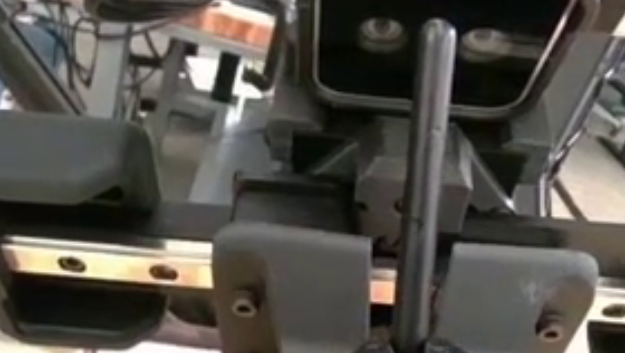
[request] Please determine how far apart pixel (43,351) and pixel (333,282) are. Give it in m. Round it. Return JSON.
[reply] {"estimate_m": 0.37}
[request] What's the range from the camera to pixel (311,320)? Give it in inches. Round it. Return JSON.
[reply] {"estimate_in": 5}
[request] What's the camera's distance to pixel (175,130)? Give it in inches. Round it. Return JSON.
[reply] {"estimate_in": 110}
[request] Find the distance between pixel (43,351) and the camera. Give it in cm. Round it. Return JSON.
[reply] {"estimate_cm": 45}
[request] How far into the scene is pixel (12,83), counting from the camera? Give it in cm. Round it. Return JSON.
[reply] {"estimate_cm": 39}
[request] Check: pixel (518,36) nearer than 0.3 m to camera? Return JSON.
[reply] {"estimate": true}
